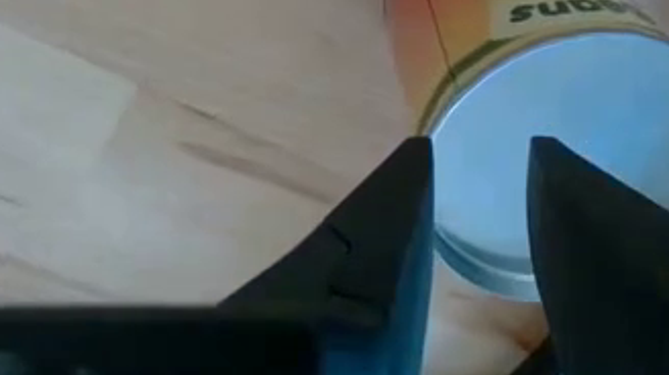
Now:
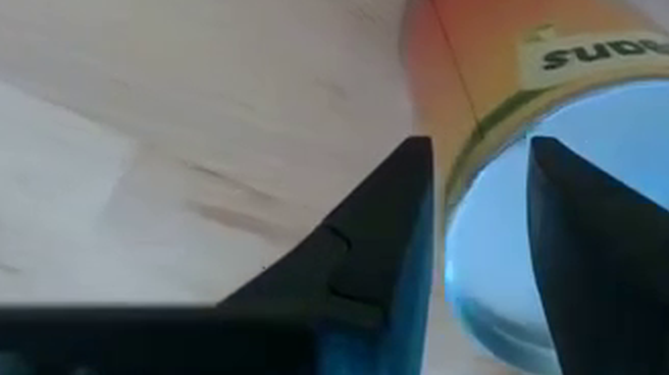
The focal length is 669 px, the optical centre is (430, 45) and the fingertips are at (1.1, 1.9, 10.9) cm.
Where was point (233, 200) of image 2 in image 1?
[225, 142]
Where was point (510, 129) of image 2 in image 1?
[478, 72]
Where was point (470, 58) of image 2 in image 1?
[446, 10]
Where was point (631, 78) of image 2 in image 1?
[586, 30]
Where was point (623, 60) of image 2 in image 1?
[580, 15]
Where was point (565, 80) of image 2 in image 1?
[528, 31]
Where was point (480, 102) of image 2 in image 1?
[452, 49]
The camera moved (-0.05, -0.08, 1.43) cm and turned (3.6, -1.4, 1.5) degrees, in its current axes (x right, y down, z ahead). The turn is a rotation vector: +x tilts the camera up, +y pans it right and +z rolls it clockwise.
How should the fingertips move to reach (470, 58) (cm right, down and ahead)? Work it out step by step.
Match in image 1: (446, 10)
Lens distortion: small
Corrected for the turn = (446, 10) rotated by (-3.6, 1.4, -1.5) degrees = (462, 51)
Parallax in x = 462 - 470 = -8 px, too small to triangulate
Estimated depth ≈ 14.1 cm
Right of the camera = (x - centre x) × depth / focal length = (470 - 430) × 14.1 / 669 = 0.8 cm
Down from the camera = (y - centre y) × depth / focal length = (58 - 45) × 14.1 / 669 = 0.3 cm
From the fingertips = (right, down, depth) - fingertips = (0.8, 0.3, 14.1) - (1.1, 1.9, 10.9) = (-0.3, -1.6, 3.2) cm
Between the fingers? no
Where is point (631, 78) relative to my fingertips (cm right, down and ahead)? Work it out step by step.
Match in image 1: (586, 30)
Lens distortion: small
Corrected for the turn = (586, 30) rotated by (-3.6, 1.4, -1.5) degrees = (604, 68)
Parallax in x = 604 - 631 = -27 px
Pixels from centre = 604 - 430 = 174 px
Depth = (focal length × move right - pixels from centre × move ahead) / parallax = (669 × (-0.05) - 174 × 1.43) / (-27) = (-33.45 - 248.82) / (-27) = -282.27 / (-27) = 10.5 cm
Right of the camera = (x - centre x) × depth / focal length = (631 - 430) × 10.5 / 669 = 3.2 cm
Down from the camera = (y - centre y) × depth / focal length = (78 - 45) × 10.5 / 669 = 0.5 cm
From the fingertips = (right, down, depth) - fingertips = (3.2, 0.5, 10.5) - (1.1, 1.9, 10.9) = (2.1, -1.4, -0.4) cm
Between the fingers? maybe
